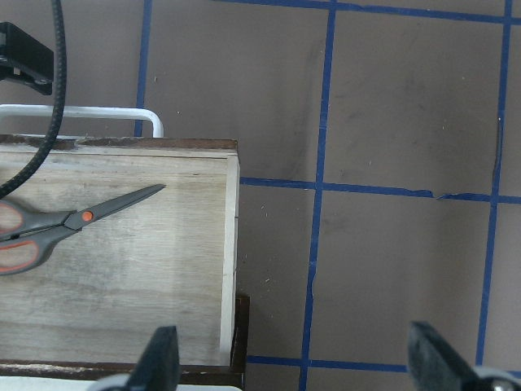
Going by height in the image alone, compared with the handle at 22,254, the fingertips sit lower.
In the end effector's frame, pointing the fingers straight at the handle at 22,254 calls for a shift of 25.4 cm left and 2.3 cm down.
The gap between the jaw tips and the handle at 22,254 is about 33.3 cm.
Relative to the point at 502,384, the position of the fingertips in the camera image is higher.
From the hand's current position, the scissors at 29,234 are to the left.
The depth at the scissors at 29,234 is 37.6 cm.
